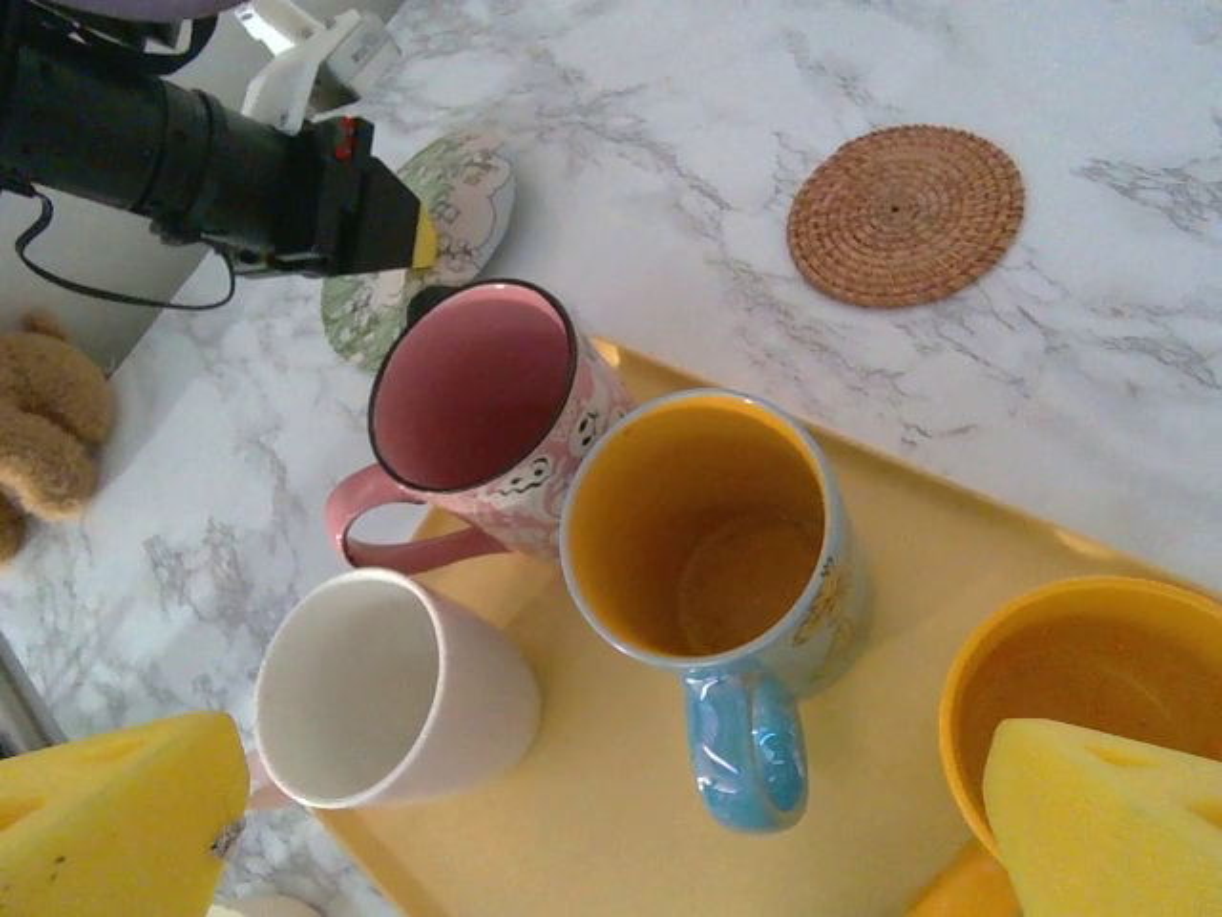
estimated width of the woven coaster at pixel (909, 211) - 11 centimeters
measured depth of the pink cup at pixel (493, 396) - 31 centimeters
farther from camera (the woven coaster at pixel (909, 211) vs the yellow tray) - the woven coaster
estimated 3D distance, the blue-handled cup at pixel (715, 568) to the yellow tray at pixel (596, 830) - 12 centimeters
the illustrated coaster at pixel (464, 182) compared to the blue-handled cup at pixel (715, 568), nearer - the blue-handled cup
